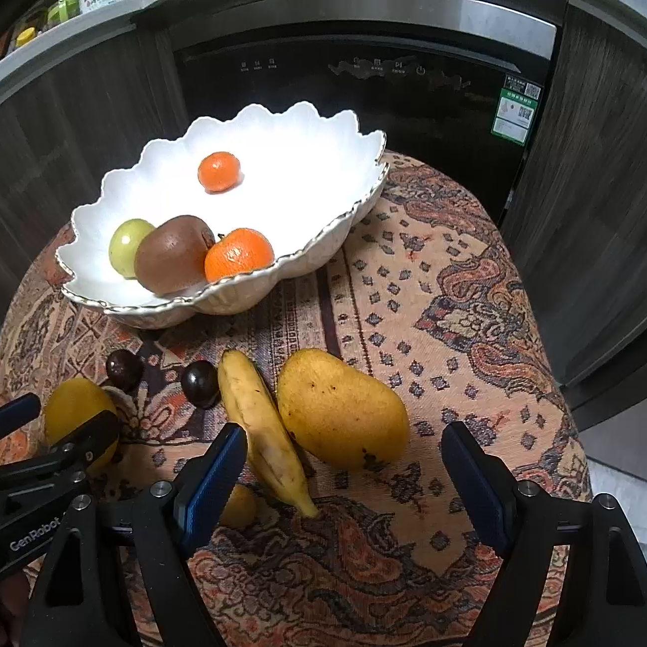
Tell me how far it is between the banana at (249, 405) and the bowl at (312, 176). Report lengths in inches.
8.9

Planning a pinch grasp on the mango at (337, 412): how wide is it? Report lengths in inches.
1.8

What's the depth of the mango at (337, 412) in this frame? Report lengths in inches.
5.4

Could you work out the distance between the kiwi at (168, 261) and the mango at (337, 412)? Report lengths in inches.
5.7

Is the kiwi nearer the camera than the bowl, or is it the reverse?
kiwi

